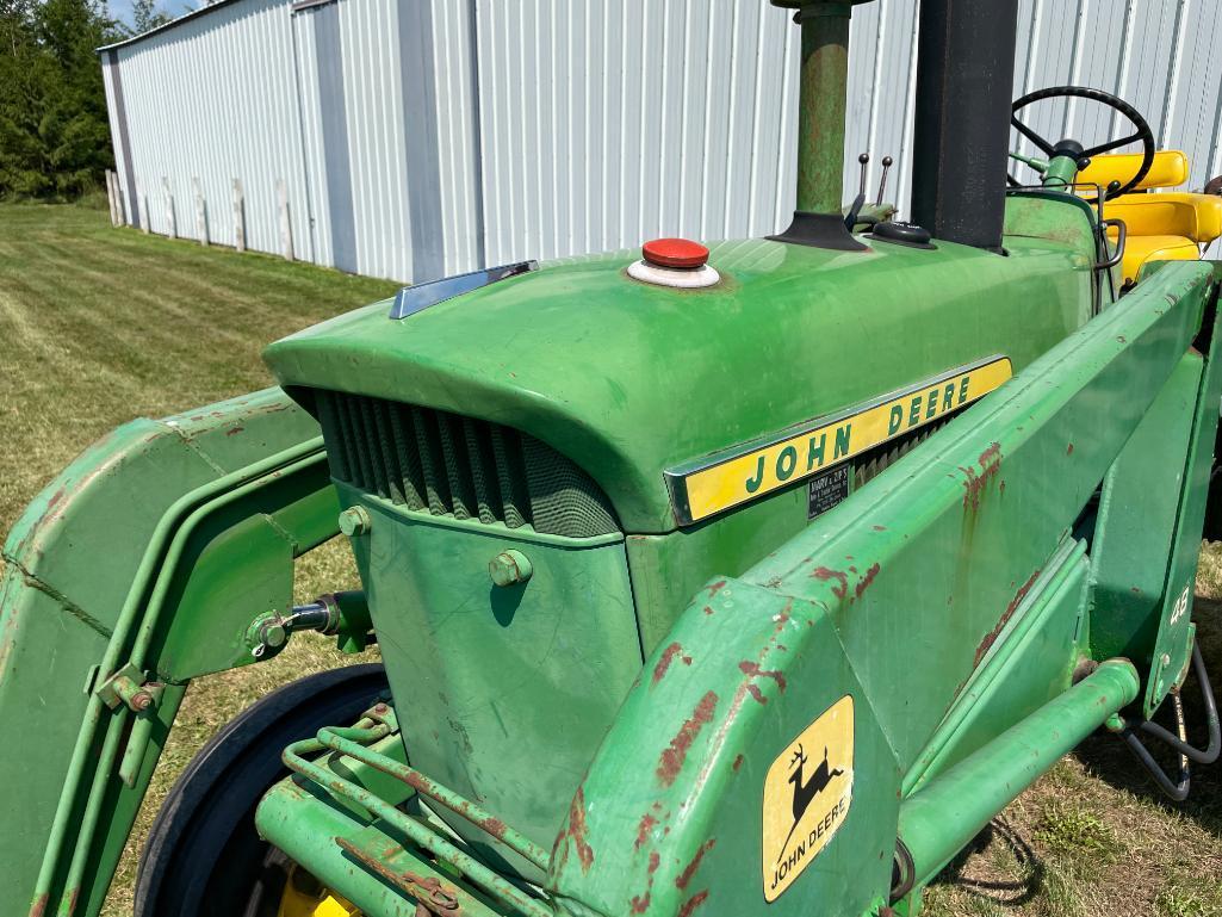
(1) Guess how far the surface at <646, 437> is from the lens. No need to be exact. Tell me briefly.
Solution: Estimated at 2.3 m.
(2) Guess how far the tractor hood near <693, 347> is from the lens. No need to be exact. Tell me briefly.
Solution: Estimated at 2.4 m.
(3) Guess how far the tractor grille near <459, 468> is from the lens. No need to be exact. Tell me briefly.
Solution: Estimated at 2.5 m.
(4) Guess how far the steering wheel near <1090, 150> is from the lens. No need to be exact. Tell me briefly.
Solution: Estimated at 4.5 m.
